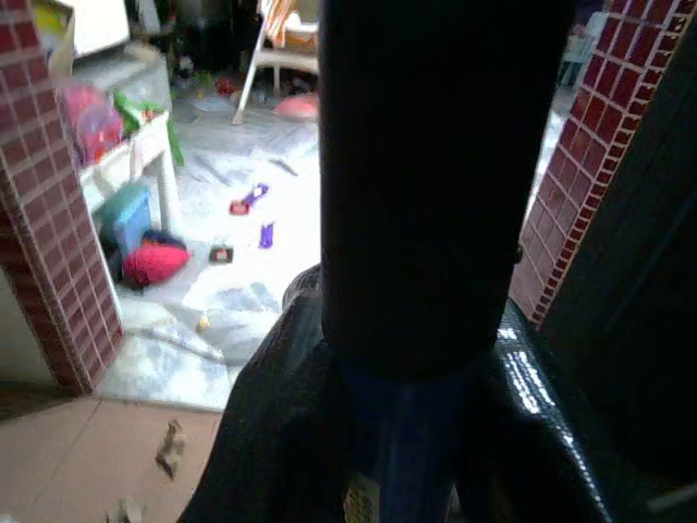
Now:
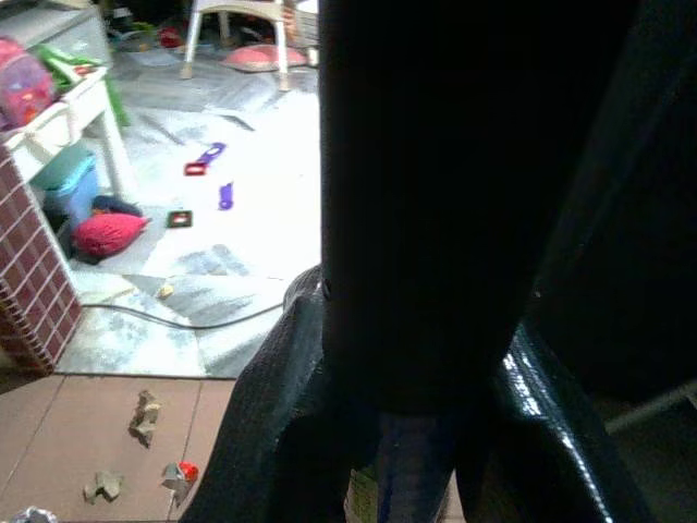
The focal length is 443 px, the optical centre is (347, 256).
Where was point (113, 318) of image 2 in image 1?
[152, 346]
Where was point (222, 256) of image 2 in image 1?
[259, 294]
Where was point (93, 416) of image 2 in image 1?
[123, 442]
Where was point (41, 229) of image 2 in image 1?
[96, 257]
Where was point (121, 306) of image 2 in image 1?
[160, 335]
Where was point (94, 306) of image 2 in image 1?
[135, 333]
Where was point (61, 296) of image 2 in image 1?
[107, 322]
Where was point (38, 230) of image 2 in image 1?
[93, 257]
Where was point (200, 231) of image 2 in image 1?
[240, 268]
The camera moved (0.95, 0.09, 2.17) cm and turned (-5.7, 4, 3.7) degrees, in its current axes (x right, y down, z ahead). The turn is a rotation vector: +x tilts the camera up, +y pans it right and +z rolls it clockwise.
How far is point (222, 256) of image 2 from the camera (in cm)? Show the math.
Same point in image 1: (259, 294)
Lens distortion: small
Without the rotation = (259, 294) rotated by (5.7, -4, -3.7) degrees = (228, 257)
Parallax in x = 228 - 222 = 6 px, too small to triangulate
Estimated depth ≈ 123.8 cm
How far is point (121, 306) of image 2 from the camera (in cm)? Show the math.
Same point in image 1: (160, 335)
Lens distortion: small
Without the rotation = (160, 335) rotated by (5.7, -4, -3.7) degrees = (130, 305)
Parallax in x = 130 - 121 = 9 px, too small to triangulate
Estimated depth ≈ 107.9 cm
